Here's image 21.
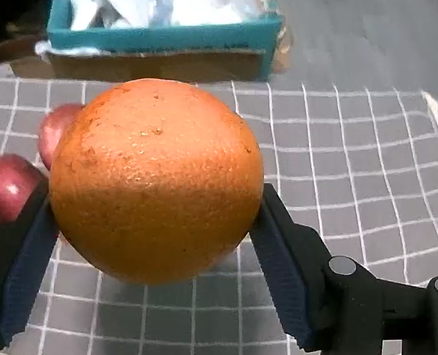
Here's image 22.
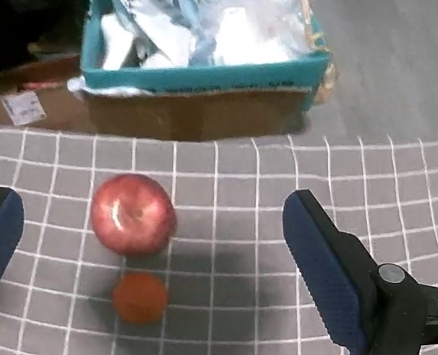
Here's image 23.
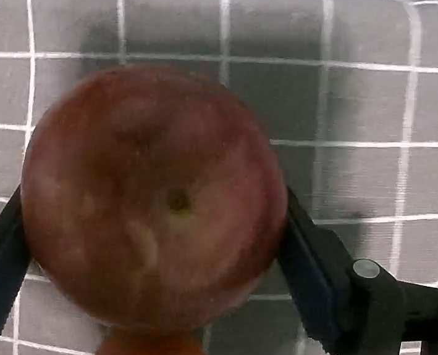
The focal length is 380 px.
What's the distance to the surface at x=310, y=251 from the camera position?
approx. 3.4 inches
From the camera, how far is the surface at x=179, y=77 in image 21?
approx. 22.8 inches
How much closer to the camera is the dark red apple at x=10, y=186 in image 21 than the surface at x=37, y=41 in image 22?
20.9 inches
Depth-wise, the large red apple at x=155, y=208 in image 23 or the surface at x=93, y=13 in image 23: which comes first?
the large red apple at x=155, y=208 in image 23
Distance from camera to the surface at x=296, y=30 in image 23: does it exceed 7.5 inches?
no
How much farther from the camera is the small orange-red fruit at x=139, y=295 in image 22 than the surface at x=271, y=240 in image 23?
7.8 inches
